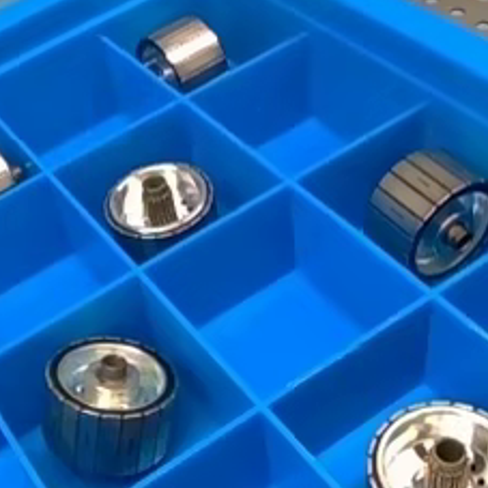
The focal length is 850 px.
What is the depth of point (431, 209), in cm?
23.2
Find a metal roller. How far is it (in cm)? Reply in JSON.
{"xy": [110, 388], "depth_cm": 22.1}
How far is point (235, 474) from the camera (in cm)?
20.7
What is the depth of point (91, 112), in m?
0.323
